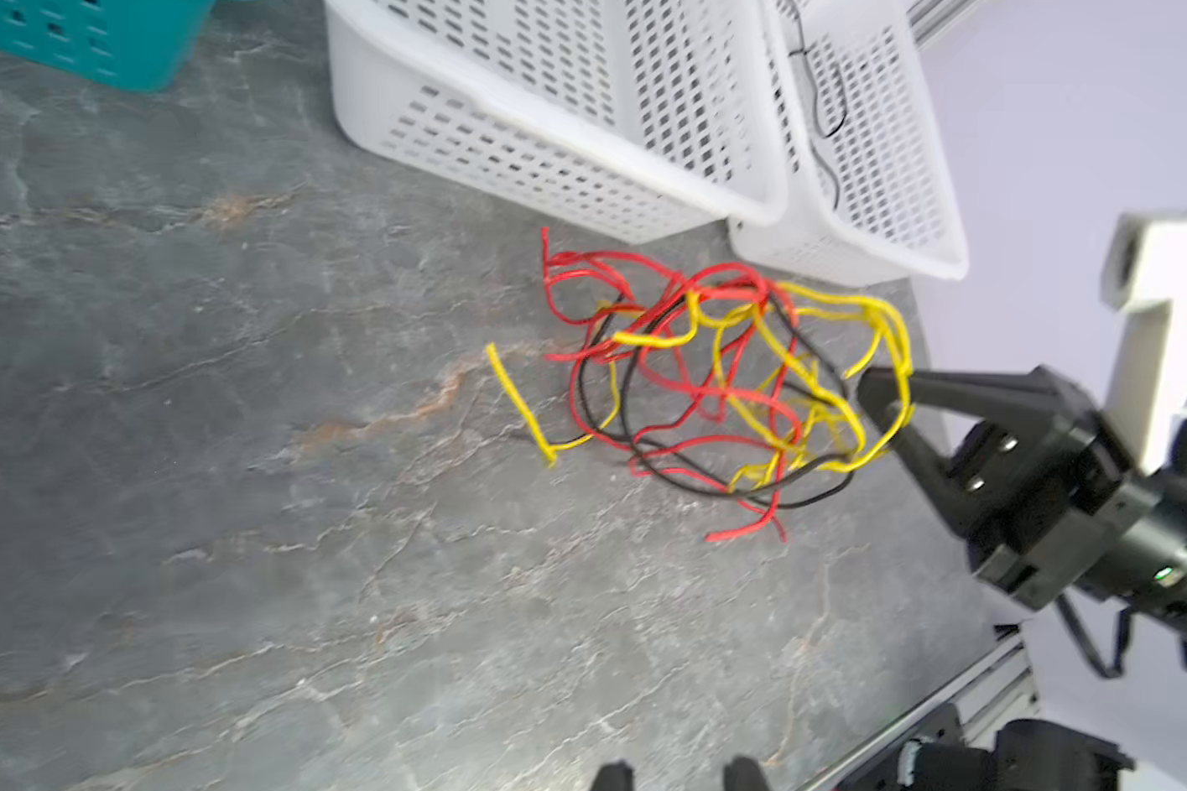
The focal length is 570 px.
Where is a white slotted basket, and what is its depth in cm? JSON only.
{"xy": [575, 53], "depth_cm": 39.6}
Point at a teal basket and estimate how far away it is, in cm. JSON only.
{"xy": [111, 28], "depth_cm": 19.7}
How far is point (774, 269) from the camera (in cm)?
51.2
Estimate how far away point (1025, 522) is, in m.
0.233
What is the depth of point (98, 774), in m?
0.190
